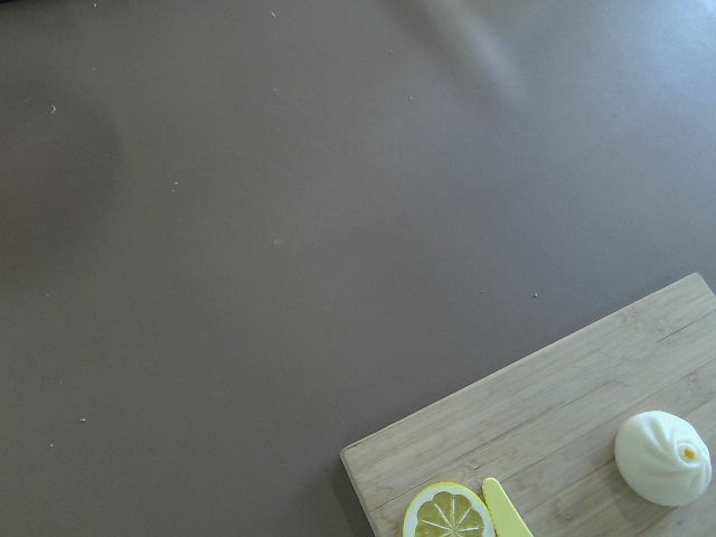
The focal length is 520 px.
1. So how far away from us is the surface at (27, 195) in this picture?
roughly 388 mm
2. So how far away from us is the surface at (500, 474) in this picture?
roughly 342 mm
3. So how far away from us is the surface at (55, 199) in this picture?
roughly 390 mm
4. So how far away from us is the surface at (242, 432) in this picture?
roughly 342 mm
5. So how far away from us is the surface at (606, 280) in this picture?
roughly 434 mm
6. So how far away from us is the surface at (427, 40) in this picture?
roughly 519 mm
